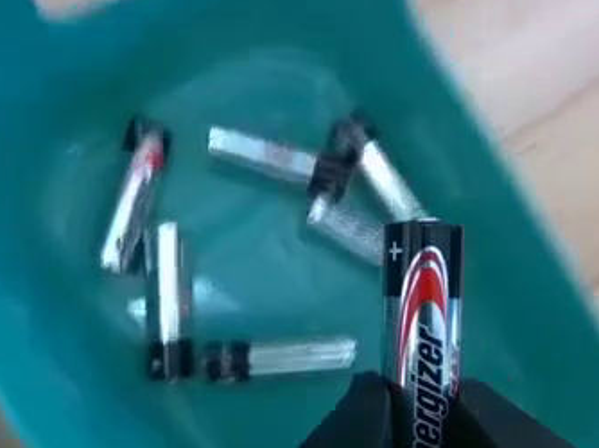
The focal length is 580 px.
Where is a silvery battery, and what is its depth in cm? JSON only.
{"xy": [347, 224], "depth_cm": 20.3}
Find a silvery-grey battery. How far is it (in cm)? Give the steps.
Pixel: (146, 138)
Edge pixels: (119, 274), (152, 123)
Apparent span = √((152 − 119)² + (274 − 123)²) = 155 px
Physical span ≈ 4.9 cm
Distance from the camera = focal length × physical span ÷ apparent span = 580 × 4.9 ÷ 155 = 18.3 cm
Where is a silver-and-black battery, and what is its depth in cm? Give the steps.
Pixel: (422, 276)
Edge pixels: (384, 363), (458, 363)
Apparent span = 458 − 384 = 74 px
Physical span ≈ 1.2 cm
Distance from the camera = focal length × physical span ÷ apparent span = 580 × 1.2 ÷ 74 = 9.4 cm
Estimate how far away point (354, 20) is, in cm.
18.5
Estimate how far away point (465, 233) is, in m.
0.209
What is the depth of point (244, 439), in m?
0.194
